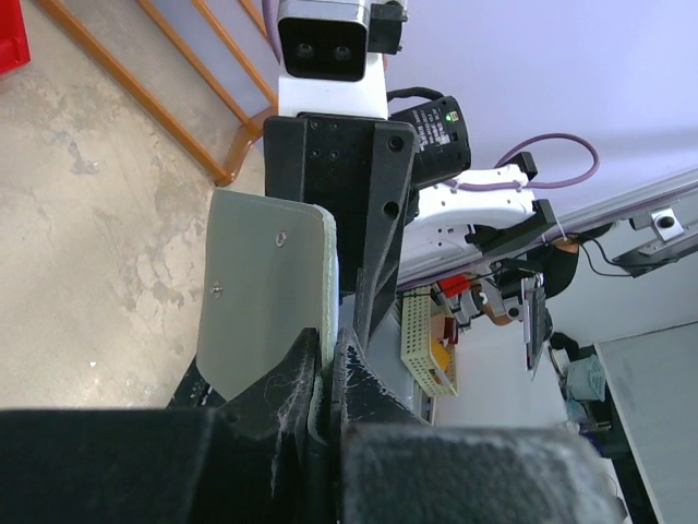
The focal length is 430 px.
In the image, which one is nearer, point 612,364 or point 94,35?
point 94,35

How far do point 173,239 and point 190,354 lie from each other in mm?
157

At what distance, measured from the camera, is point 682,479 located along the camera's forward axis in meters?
2.468

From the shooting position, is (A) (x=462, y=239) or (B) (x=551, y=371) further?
(B) (x=551, y=371)

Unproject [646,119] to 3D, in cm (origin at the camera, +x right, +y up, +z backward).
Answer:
(50.6, 25.3, -72.7)

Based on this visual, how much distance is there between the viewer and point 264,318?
0.175 meters

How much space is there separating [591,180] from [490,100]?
0.269m

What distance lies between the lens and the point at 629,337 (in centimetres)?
319.9

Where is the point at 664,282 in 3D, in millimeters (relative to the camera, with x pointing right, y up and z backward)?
(2084, -110, -2818)

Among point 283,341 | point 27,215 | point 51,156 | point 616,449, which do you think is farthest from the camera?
point 616,449

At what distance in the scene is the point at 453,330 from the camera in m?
1.231

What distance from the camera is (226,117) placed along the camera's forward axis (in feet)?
2.527

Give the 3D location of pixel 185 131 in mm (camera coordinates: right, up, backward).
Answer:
(-253, 201, -633)

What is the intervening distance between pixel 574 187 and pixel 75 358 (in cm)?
86.1

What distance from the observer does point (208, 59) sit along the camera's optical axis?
0.732 metres

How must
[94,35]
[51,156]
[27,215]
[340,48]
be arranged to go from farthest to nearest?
[94,35]
[51,156]
[27,215]
[340,48]

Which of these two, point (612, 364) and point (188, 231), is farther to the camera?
point (612, 364)

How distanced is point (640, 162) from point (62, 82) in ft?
3.039

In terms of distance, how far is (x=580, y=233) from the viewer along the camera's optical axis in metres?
0.886

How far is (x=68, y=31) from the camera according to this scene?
1.717 ft

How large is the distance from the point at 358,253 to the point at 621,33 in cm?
66.7

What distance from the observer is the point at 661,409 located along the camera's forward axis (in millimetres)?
2765

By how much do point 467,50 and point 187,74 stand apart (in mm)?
467
